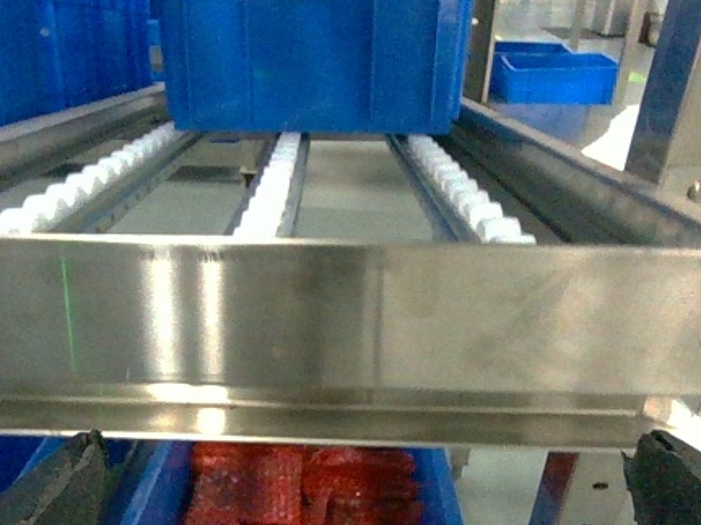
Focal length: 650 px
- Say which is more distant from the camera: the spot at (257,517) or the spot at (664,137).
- The spot at (257,517)
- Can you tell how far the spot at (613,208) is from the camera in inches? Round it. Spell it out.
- Fifteen inches
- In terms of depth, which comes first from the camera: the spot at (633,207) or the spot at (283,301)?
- The spot at (283,301)
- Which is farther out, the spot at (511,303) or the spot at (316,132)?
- The spot at (316,132)
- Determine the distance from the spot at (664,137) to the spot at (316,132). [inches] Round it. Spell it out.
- Seventeen inches
